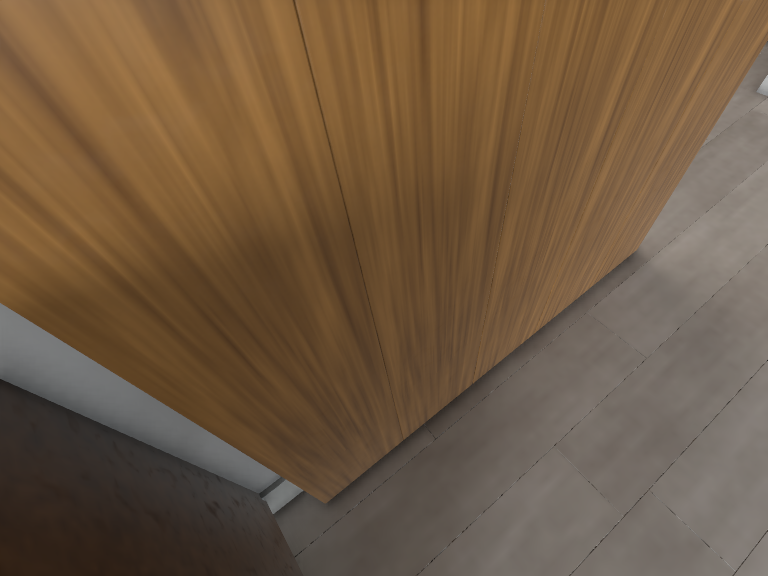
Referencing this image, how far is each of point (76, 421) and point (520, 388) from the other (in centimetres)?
95.8

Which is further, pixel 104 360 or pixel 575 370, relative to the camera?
pixel 575 370

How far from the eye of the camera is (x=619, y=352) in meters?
1.11

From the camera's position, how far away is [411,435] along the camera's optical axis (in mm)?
1040

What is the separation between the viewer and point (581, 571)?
846mm

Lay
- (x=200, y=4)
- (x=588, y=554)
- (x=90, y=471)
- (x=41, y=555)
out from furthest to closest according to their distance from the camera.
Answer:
(x=588, y=554)
(x=90, y=471)
(x=41, y=555)
(x=200, y=4)

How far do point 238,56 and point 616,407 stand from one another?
44.35 inches

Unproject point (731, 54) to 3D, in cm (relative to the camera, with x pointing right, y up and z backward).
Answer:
(60.9, 40.9, -70.9)

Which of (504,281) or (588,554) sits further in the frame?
(588,554)

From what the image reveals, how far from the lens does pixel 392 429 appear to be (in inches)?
35.60

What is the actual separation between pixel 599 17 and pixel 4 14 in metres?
0.48

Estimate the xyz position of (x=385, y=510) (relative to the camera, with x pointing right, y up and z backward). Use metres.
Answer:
(0.004, -0.521, -0.949)

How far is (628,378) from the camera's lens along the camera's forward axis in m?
1.06

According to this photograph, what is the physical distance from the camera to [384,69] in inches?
11.90

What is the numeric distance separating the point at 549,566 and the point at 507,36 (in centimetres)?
98.2

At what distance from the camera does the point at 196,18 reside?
0.699 ft

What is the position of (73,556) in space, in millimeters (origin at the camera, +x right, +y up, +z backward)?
(-235, -203, -307)

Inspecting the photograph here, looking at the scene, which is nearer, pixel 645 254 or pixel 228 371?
pixel 228 371

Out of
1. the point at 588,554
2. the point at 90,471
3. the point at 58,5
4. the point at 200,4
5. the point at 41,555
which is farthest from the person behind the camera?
the point at 588,554

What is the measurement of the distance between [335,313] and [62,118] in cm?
30.8

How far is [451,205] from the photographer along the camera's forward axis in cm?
47.4

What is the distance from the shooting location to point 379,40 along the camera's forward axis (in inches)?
11.22

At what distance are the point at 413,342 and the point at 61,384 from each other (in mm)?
451
